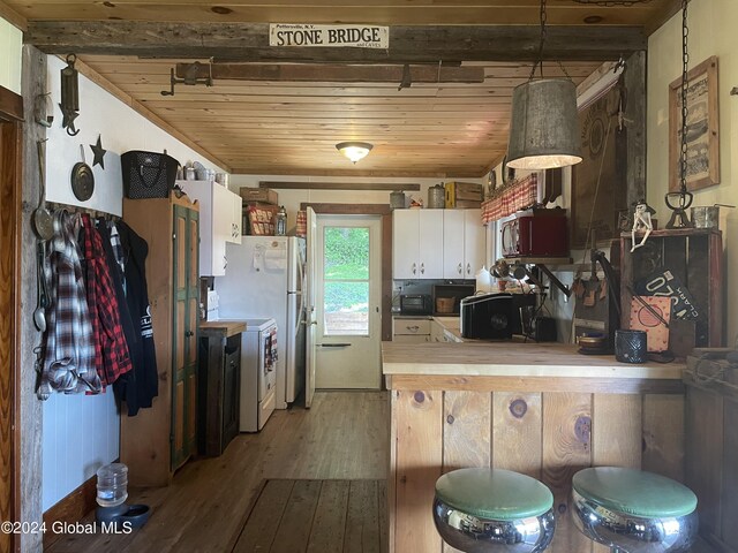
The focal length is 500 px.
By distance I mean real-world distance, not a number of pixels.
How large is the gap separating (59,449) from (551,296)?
2.83 meters

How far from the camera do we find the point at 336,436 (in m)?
3.94

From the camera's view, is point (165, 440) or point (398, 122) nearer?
point (165, 440)

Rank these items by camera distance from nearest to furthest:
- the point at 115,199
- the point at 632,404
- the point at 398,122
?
1. the point at 632,404
2. the point at 115,199
3. the point at 398,122

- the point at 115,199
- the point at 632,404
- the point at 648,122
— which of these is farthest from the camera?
the point at 115,199

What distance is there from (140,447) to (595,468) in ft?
8.52

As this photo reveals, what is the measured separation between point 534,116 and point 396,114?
1885 millimetres

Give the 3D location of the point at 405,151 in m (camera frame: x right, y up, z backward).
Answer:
(0.32, 1.10, -4.38)

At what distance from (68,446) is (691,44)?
3248mm

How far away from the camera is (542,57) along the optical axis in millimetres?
2145

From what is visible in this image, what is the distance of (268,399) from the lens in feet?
13.8

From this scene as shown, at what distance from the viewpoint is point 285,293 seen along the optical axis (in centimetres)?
451

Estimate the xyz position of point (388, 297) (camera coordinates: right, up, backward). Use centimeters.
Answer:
(20, -23, -536)

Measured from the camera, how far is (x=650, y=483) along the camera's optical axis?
1.28 metres

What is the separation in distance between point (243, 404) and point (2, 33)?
2810mm

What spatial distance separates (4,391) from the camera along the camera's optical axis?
6.91ft

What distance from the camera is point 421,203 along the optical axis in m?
5.31

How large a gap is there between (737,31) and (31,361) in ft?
9.65

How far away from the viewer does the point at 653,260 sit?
1.73m

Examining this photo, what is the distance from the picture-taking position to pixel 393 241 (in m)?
5.14

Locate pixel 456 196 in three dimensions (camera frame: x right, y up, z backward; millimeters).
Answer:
(888, 817, -5082)

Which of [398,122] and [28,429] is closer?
[28,429]
